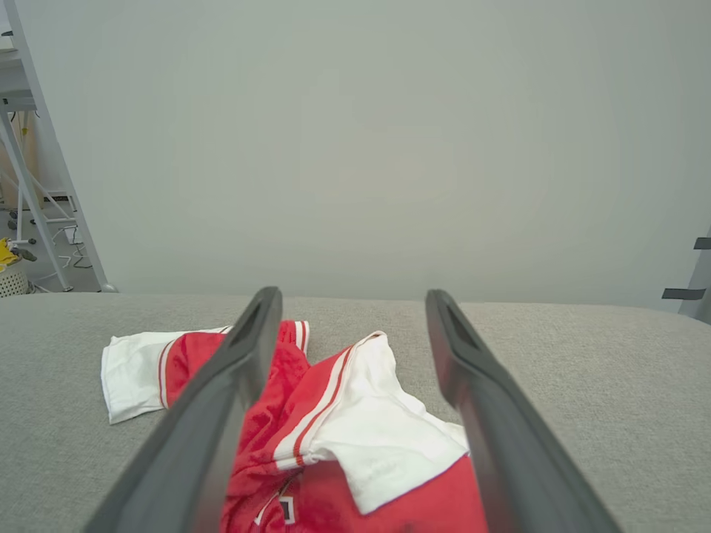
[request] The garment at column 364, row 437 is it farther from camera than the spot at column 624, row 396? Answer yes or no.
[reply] No.
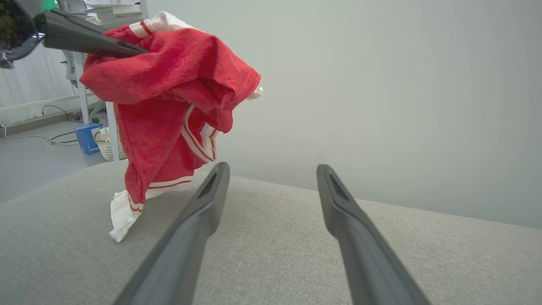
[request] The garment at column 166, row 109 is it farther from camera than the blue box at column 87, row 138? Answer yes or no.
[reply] No.
